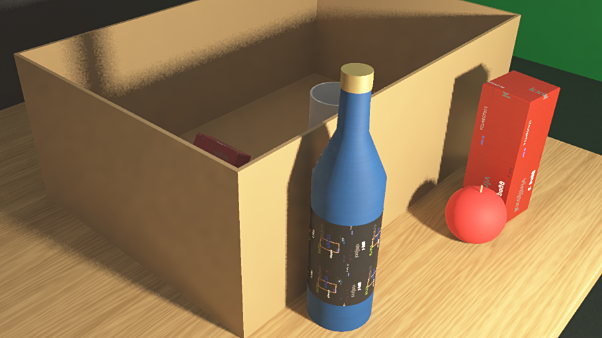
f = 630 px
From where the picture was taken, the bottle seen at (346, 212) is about 61.7 cm away.
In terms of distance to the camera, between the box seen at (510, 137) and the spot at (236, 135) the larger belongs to the spot at (236, 135).
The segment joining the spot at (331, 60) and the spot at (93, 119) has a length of 62.4 cm.
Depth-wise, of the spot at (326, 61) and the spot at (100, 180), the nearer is the spot at (100, 180).
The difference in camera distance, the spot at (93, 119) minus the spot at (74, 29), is -46.1 cm.
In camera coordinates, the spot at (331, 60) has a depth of 124.6 cm.
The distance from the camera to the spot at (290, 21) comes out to 117.1 cm.
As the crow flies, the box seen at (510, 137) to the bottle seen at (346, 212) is 30.6 cm.
